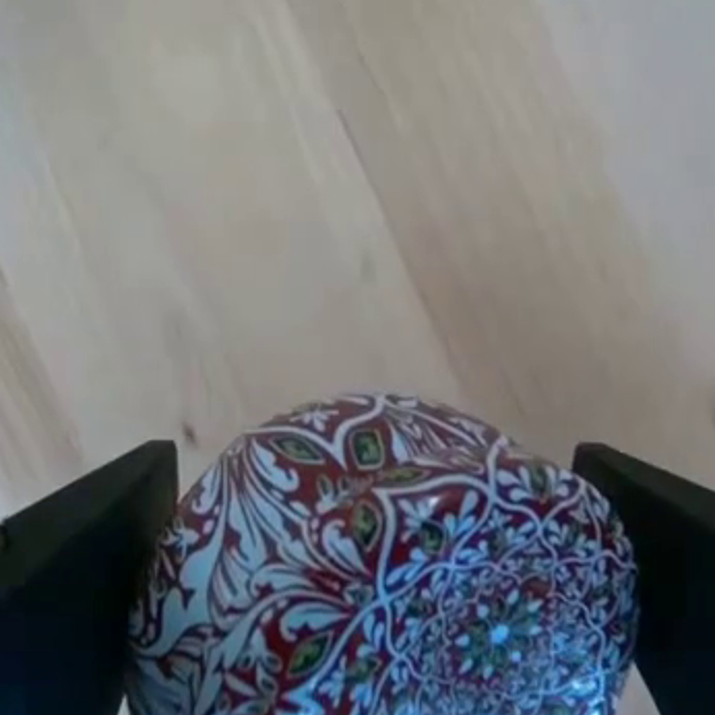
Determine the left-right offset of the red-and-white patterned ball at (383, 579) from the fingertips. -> 0.4 cm left
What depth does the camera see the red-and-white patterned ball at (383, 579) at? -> 7.0 cm
